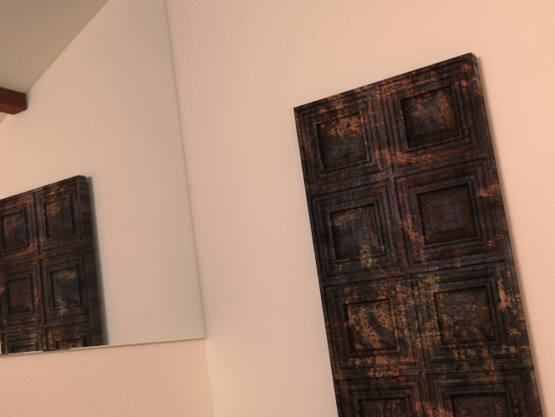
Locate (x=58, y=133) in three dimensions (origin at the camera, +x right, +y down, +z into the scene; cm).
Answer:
(-73, -25, 248)

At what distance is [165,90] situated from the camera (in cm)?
304

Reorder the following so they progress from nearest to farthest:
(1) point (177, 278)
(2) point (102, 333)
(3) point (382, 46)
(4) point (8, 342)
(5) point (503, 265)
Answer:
(4) point (8, 342) < (5) point (503, 265) < (2) point (102, 333) < (3) point (382, 46) < (1) point (177, 278)

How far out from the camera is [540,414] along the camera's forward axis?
7.16 ft

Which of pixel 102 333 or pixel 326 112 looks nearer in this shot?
pixel 102 333

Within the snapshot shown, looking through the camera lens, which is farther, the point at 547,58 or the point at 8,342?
the point at 547,58

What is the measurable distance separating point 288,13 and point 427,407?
59.4 inches

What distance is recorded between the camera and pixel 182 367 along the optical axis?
108 inches

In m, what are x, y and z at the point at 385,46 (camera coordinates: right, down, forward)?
(0.37, -0.55, 2.62)

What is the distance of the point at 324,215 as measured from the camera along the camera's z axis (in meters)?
2.60

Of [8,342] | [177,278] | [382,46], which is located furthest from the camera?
[177,278]

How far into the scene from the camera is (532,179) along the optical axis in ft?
7.55

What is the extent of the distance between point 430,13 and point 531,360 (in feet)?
3.81

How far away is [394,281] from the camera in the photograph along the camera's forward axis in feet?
8.01

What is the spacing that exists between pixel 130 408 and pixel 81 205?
27.9 inches

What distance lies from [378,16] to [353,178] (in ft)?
1.88

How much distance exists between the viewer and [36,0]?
8.39 ft

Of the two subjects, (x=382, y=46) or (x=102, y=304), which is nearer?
(x=102, y=304)

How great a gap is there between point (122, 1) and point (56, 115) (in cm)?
70

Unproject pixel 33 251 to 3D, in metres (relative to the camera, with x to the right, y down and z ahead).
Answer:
(-0.75, 0.13, 2.26)

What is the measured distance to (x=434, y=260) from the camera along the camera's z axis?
2.38 meters

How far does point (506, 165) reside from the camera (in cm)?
235

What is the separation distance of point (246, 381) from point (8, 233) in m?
1.07
